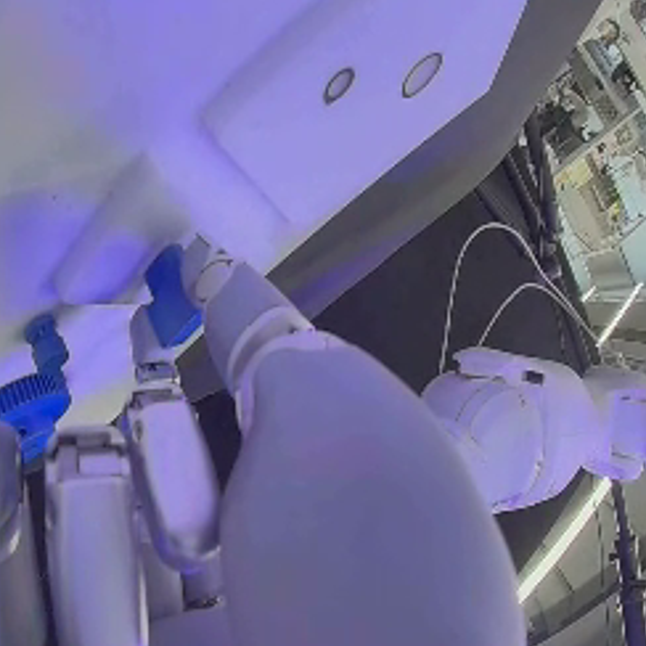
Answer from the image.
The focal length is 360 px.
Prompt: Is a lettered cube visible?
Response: nope

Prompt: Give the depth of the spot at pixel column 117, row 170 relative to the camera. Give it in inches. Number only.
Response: 3.4

